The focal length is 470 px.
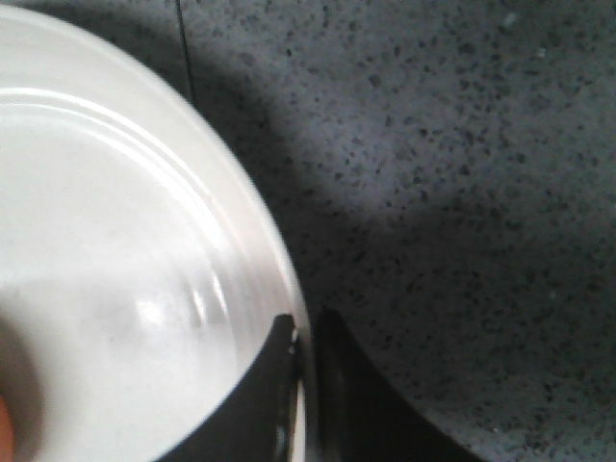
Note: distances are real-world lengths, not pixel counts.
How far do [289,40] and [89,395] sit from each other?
123mm

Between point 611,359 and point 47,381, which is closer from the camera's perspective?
point 611,359

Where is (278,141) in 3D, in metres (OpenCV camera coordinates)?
(-0.008, -0.023, 0.138)

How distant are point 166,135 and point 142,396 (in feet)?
0.259

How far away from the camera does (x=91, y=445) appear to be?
14.9 cm

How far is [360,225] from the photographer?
13.6 cm

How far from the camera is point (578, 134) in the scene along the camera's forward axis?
0.125 metres

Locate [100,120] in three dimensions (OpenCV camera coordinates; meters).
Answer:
(-0.059, -0.029, 0.138)

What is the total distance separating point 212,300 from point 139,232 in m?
0.030

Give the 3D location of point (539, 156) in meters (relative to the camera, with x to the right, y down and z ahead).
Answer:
(0.062, -0.017, 0.127)

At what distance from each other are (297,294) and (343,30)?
74 millimetres

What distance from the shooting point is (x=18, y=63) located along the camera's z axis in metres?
0.136

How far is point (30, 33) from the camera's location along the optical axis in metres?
0.129

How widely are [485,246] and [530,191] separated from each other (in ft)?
0.062

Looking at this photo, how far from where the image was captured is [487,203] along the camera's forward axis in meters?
0.130

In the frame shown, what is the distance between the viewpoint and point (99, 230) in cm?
14.3

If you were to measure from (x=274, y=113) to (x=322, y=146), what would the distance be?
0.67 inches

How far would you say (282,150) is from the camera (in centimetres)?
13.8

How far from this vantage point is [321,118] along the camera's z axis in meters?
0.135

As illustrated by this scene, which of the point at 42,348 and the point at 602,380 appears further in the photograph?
the point at 42,348
